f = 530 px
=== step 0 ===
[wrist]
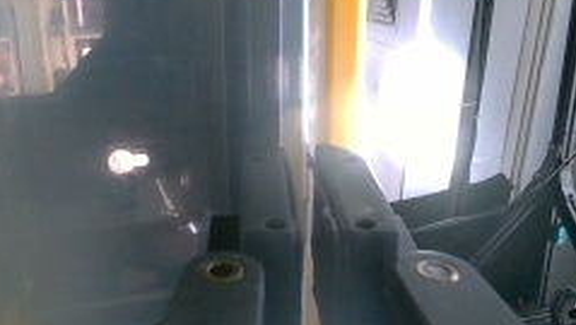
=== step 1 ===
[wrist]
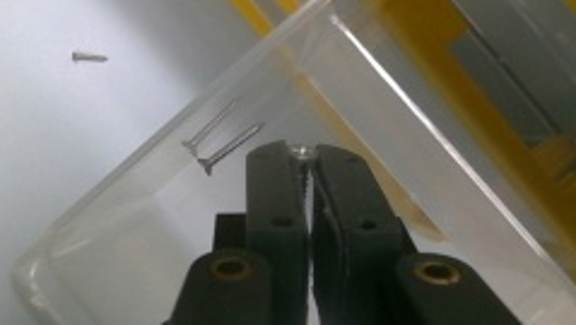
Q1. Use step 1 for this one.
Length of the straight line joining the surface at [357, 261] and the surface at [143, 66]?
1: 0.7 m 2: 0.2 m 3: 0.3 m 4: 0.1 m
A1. 3

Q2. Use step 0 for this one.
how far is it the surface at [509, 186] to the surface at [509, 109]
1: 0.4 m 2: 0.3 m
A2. 2

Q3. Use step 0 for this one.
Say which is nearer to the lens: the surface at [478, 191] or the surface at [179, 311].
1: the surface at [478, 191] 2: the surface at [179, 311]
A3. 2

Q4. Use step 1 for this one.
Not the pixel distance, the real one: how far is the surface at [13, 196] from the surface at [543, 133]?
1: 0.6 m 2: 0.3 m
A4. 2

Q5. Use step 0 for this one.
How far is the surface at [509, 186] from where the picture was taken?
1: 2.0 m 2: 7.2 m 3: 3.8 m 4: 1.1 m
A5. 1

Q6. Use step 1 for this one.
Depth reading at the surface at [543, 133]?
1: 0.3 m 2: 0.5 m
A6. 1

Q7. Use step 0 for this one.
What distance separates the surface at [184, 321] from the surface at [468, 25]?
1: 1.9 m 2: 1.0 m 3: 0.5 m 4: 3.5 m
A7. 1

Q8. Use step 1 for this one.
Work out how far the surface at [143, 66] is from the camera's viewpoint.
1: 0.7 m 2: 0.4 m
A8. 2

